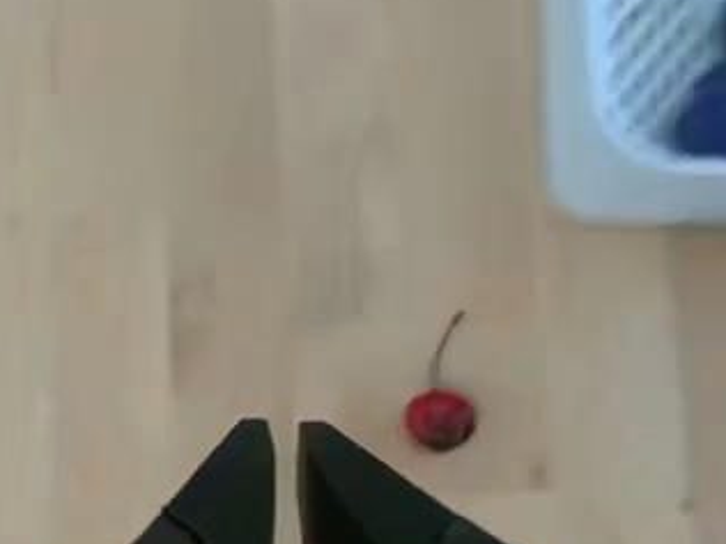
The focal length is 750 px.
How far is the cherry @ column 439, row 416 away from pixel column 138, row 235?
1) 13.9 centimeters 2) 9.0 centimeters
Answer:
1) 13.9 centimeters
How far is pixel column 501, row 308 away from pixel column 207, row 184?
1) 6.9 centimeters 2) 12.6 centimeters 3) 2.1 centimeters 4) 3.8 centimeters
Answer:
2) 12.6 centimeters
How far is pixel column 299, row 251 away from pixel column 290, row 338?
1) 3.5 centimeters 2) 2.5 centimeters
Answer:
1) 3.5 centimeters
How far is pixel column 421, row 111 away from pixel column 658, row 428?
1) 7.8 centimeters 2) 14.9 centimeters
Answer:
2) 14.9 centimeters
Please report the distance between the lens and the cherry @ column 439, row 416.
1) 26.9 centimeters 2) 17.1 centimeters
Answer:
1) 26.9 centimeters
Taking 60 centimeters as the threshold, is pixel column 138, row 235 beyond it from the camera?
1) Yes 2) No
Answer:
2) No
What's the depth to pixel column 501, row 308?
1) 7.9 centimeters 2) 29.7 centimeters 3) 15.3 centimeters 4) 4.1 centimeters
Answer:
2) 29.7 centimeters
